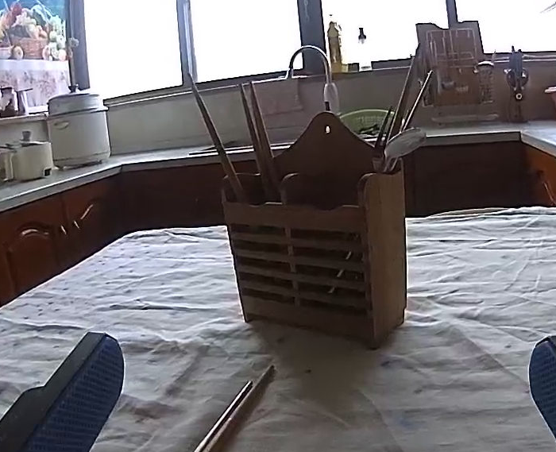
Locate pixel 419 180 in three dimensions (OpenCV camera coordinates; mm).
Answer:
(450, -142, 1510)

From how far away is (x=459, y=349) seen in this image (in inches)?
13.81

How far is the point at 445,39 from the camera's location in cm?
170.1

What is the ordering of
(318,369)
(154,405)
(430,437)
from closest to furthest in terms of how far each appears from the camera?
1. (430,437)
2. (154,405)
3. (318,369)

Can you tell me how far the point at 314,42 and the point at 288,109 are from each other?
15.40 inches

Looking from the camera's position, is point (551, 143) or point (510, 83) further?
point (510, 83)

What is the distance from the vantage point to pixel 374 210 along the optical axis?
362 mm

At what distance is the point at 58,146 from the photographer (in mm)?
1849

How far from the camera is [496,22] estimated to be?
1.967 meters

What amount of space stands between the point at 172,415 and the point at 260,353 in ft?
0.330

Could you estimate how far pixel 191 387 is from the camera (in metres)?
0.353

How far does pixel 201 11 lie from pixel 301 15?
1.782 ft

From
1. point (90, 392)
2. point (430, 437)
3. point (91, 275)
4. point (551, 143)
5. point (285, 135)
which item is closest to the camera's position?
point (90, 392)

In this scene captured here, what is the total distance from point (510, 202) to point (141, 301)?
1.270 meters

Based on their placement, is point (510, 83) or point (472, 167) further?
point (510, 83)

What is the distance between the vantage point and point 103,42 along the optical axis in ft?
8.246

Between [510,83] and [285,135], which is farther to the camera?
[285,135]

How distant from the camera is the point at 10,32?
1.998m

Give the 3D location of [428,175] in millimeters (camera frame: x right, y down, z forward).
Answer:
(476, -159, 1496)

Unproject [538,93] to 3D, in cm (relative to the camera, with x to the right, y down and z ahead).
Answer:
(103.7, -52.5, 171.0)

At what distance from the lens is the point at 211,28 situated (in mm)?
2355

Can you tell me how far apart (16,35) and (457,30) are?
80.27 inches

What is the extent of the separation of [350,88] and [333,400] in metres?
1.862
